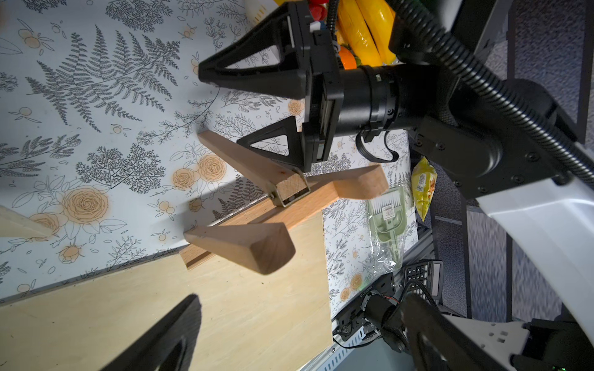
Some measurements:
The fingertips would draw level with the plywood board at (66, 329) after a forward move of 8.4 centimeters.
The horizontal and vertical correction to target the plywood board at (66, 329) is 27.4 centimeters to the left and 16.5 centimeters down.
